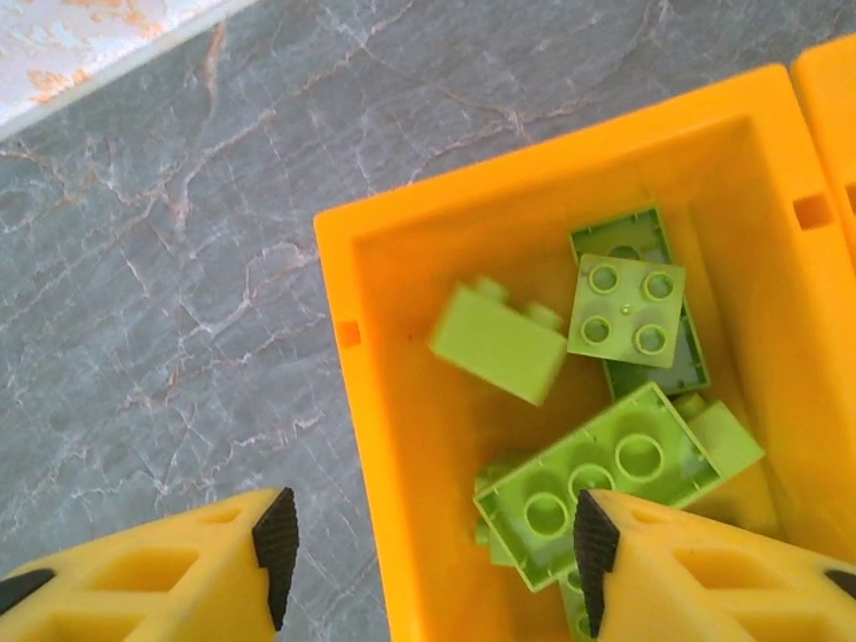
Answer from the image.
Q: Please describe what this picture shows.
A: A yellow gripper with dark fingertips is positioned over an orange bin containing several green toy bricks, which rests on a grey marble-patterned surface.
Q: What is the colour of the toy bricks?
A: Green
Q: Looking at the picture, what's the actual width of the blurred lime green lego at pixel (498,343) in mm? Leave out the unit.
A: 21
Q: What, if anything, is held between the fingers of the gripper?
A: Nothing appears to be held
